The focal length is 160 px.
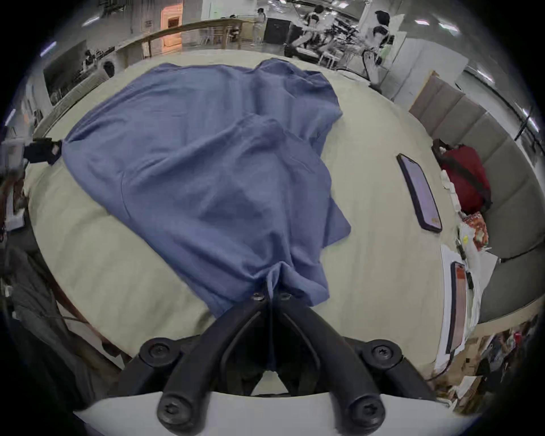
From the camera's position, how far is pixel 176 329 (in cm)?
8.9

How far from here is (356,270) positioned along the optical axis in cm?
13.4

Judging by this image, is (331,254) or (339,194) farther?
(339,194)

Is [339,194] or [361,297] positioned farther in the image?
[339,194]

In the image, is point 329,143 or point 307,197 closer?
point 307,197

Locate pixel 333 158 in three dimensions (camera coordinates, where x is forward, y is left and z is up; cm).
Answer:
(19.0, -7.9, 7.7)

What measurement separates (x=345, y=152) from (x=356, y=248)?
0.139 meters

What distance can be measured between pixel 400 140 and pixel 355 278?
383 millimetres

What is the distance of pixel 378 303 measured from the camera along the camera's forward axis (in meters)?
0.121

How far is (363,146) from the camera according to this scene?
0.737ft

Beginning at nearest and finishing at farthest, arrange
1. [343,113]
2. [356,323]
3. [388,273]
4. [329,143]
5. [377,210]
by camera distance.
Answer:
[356,323] < [388,273] < [377,210] < [329,143] < [343,113]

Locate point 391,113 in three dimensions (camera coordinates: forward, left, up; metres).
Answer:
(0.402, -0.437, 0.387)

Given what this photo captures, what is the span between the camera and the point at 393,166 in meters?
0.223

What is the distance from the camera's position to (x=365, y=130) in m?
0.258

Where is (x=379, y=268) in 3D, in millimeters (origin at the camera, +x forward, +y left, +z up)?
(137, -110, -52)

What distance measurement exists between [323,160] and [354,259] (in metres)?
0.115

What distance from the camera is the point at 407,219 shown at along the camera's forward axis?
6.90 inches

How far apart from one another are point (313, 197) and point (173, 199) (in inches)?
4.43

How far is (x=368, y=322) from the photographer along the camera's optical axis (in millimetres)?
112

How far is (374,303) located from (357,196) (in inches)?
4.67

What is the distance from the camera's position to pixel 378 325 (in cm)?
11.1

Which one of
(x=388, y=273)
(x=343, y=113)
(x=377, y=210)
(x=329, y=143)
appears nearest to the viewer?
(x=388, y=273)

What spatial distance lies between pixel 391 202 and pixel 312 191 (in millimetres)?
137
